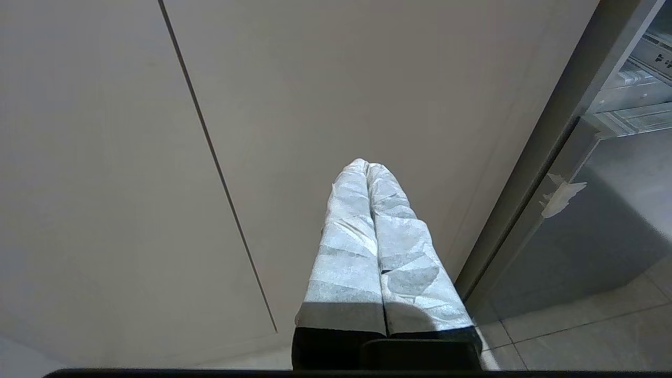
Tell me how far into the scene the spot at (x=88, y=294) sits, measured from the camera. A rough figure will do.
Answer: about 66 cm
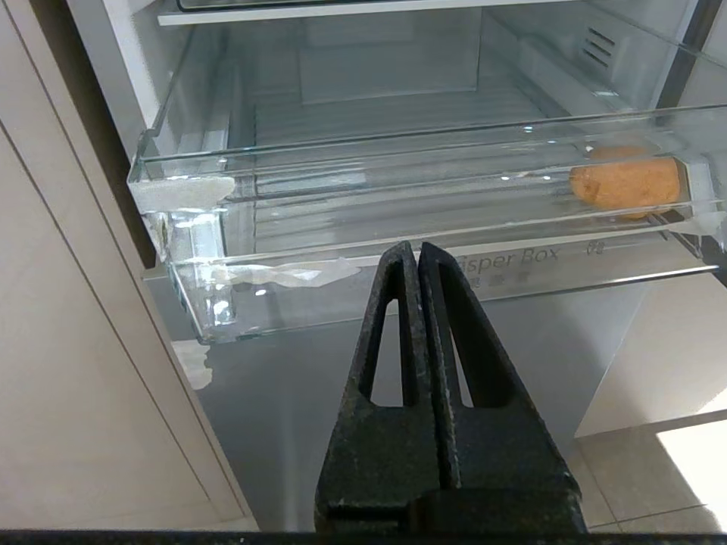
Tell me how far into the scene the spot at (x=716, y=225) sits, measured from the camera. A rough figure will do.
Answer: about 38 cm
